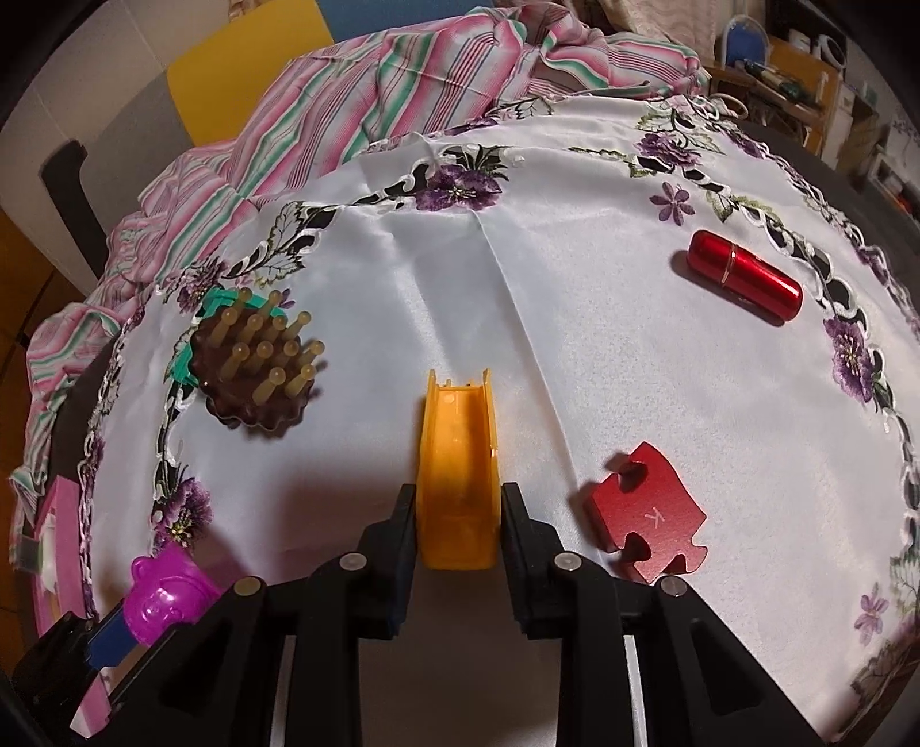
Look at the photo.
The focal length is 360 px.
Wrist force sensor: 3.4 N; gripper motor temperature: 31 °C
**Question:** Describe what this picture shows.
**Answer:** A two-fingered black gripper holds a yellow-orange plastic piece over a white embroidered cloth, with a red puzzle-shaped piece, a shiny red cylinder, a brown bristled object and a purple item around it, and striped fabric behind.

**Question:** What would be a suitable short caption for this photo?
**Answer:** A black gripper holds a small object above a floral-embroidered white cloth.

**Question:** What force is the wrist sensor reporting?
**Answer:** 3.4 N

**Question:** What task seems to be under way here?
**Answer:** Picking up or placing a small plastic object

